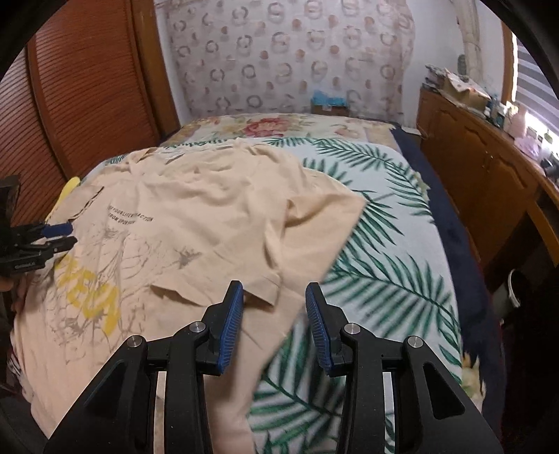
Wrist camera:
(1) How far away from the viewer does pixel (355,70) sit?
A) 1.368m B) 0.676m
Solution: A)
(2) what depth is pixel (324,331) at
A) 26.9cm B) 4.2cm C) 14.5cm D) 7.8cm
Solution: D)
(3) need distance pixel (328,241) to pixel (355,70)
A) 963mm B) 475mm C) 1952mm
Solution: C)
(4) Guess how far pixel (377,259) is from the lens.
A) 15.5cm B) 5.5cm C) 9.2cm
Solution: A)
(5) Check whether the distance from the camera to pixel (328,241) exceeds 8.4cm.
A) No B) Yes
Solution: B)
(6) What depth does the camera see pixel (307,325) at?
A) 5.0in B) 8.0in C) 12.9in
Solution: A)
